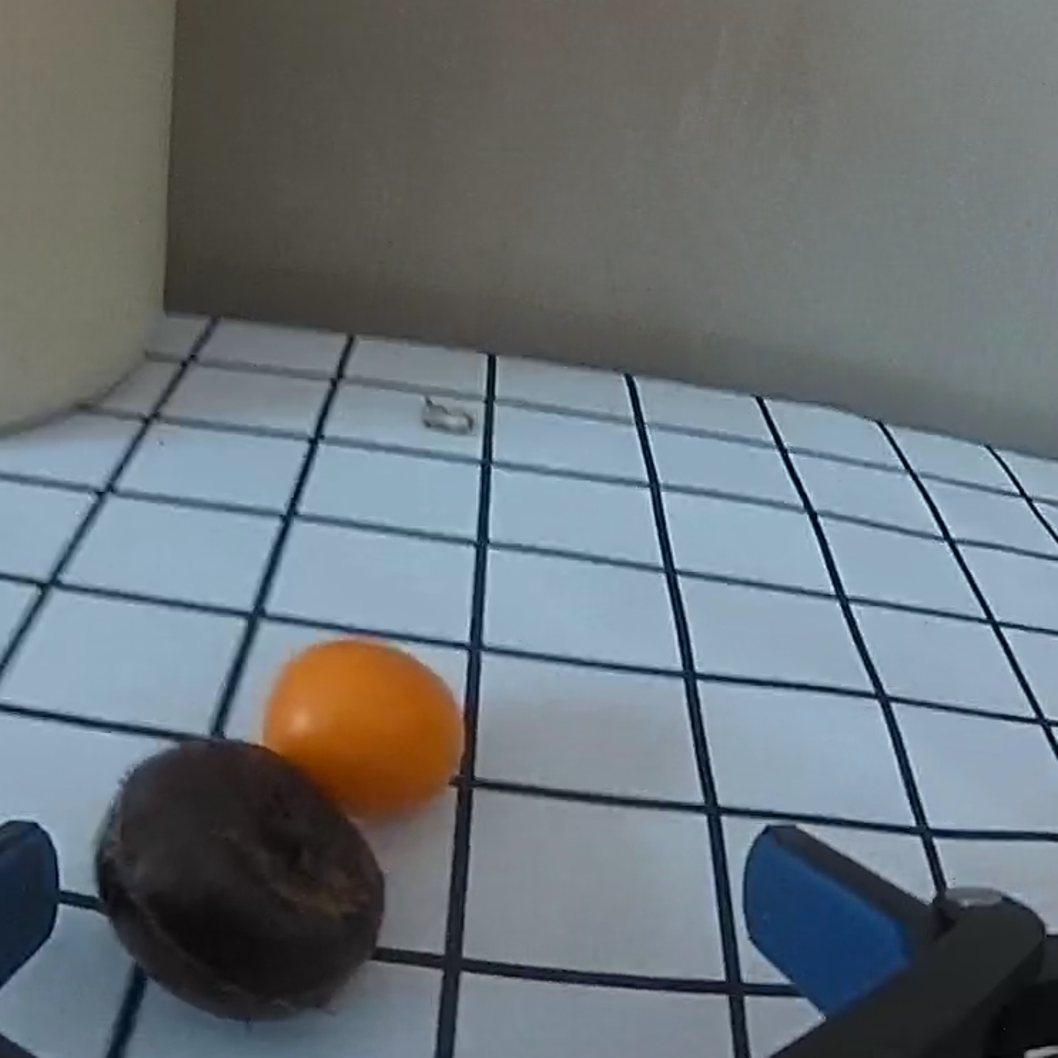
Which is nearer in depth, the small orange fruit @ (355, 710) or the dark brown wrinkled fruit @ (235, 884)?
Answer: the dark brown wrinkled fruit
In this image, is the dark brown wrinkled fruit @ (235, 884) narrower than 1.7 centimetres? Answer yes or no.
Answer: no
